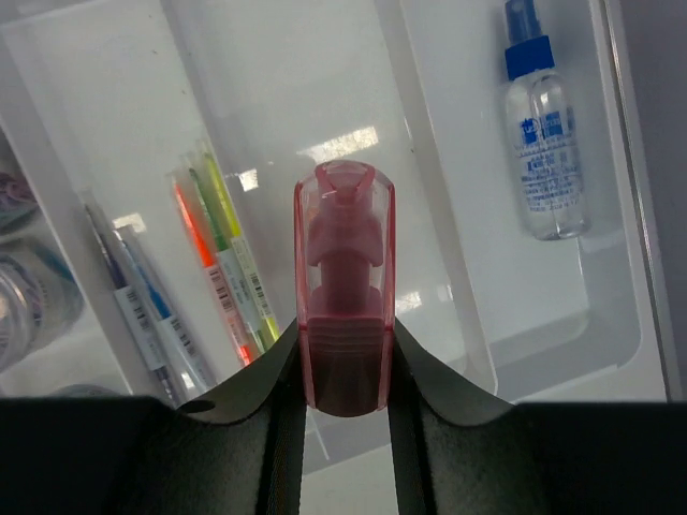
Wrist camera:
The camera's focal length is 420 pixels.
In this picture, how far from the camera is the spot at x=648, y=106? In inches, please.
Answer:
Approx. 10.8 inches
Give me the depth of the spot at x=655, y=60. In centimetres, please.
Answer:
Approx. 26.2 centimetres
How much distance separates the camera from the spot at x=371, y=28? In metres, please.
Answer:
Approx. 0.222 metres
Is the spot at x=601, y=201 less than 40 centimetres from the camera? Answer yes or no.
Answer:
Yes
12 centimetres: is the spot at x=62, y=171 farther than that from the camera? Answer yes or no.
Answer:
Yes
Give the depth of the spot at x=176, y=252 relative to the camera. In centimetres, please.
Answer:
Approx. 22.8 centimetres
